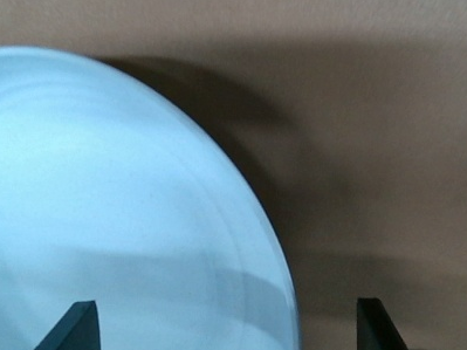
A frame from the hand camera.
Shift the hand to face the plate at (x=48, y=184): how much over and up or down (millimeters)?
=> 81 mm left, 38 mm up
What is the forward (approach-axis) distance from the jaw tips to the plate (millimeters)?
=> 39 mm
